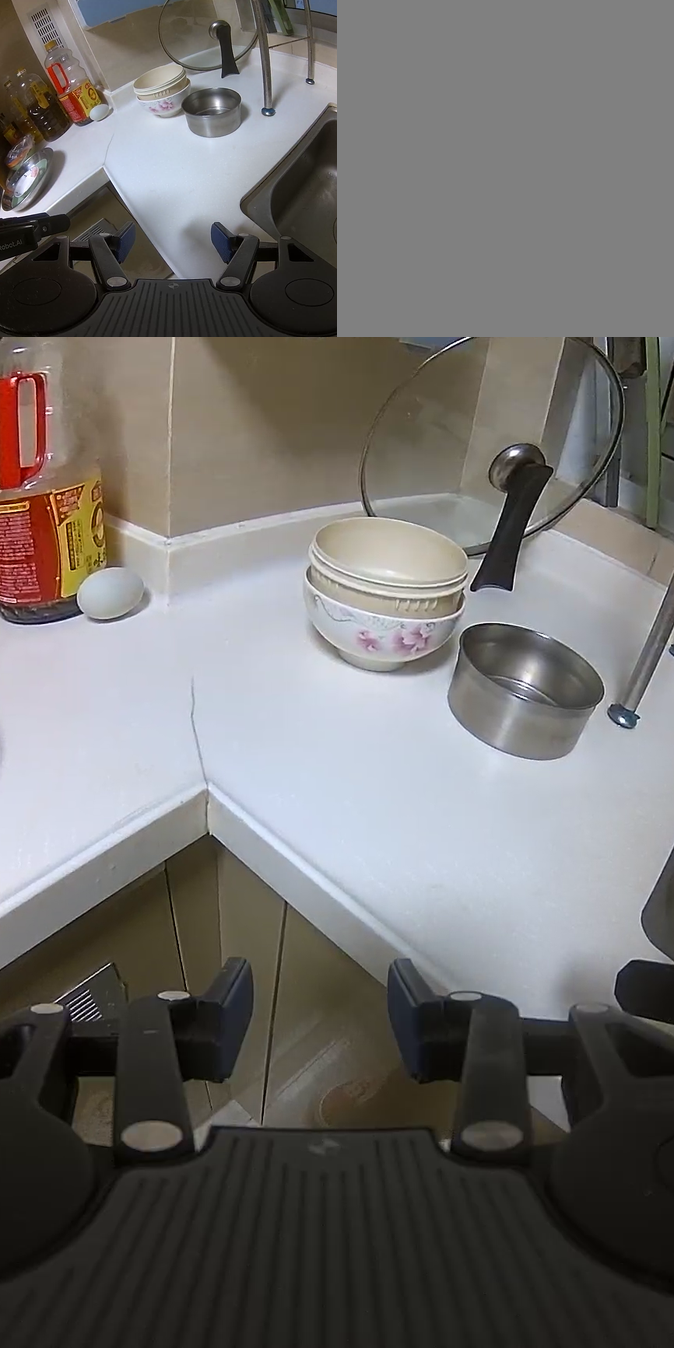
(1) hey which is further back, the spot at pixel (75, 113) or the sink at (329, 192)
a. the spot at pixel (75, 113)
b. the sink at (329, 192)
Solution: a
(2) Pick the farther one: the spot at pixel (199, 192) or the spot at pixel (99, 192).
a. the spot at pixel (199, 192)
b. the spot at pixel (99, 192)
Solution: b
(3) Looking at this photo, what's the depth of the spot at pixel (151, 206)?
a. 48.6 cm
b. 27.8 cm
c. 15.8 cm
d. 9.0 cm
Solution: b
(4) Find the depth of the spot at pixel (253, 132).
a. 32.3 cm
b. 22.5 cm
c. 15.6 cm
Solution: a
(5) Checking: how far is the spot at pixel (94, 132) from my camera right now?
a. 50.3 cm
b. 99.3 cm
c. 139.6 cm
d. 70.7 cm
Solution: a
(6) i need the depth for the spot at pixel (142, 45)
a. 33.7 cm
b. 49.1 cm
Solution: b
